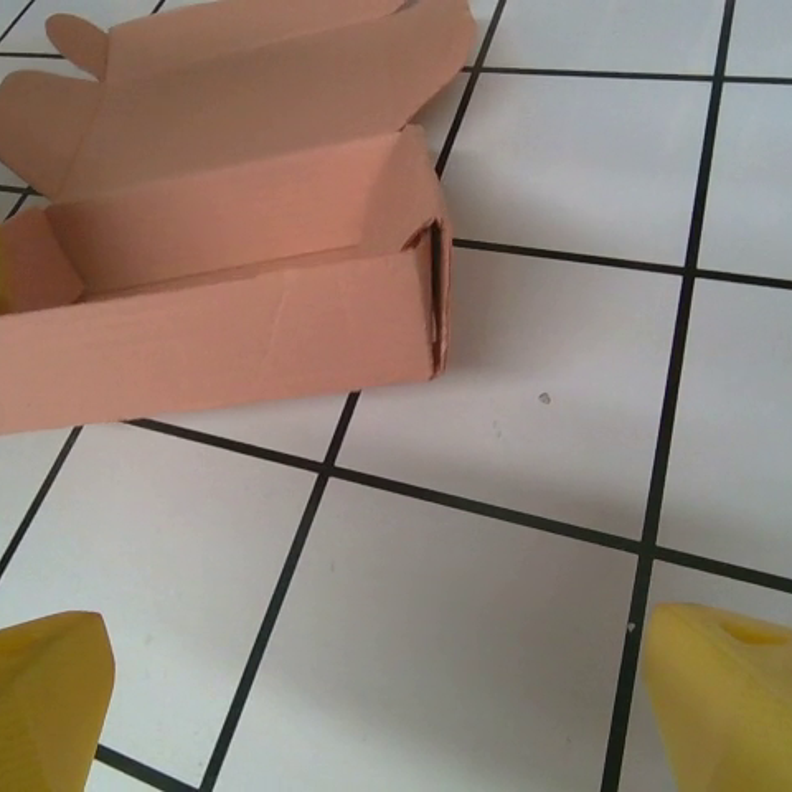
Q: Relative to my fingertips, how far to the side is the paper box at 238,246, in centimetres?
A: Left by 5.2 cm.
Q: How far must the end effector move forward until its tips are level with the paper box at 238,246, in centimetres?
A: Approx. 19.4 cm.
